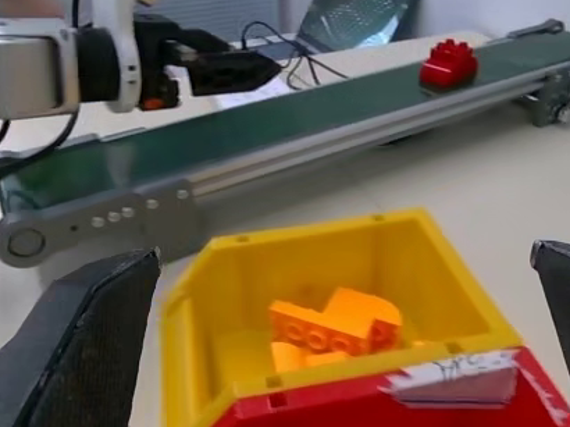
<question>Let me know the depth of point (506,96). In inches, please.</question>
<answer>Approximately 22.7 in.</answer>
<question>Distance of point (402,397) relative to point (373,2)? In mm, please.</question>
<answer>About 1194 mm.</answer>
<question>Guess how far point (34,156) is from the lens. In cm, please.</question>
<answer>It's roughly 42.9 cm from the lens.</answer>
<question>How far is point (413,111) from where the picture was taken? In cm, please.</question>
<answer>It's roughly 51.2 cm from the lens.</answer>
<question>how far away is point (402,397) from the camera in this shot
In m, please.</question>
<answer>0.234 m or so.</answer>
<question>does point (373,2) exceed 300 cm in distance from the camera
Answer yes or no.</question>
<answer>no</answer>
